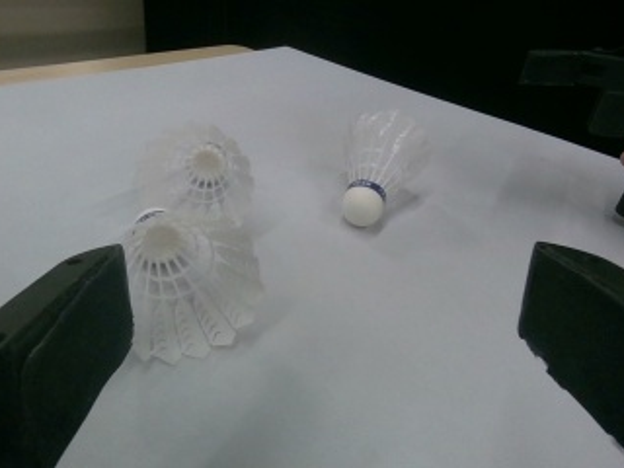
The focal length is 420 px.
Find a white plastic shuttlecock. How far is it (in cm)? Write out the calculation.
Pixel: (387, 151)
Edges: (347, 142), (401, 188)
Size in pixels = sqrt((401 - 347)^2 + (188 - 142)^2) = 71 px
Physical size: about 4.8 cm
Distance from the camera = focal length * physical size / size in pixels = 420 * 4.8 / 71 = 28.4 cm
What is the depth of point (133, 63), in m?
0.525
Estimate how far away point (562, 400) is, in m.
0.184
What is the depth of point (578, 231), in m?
0.311
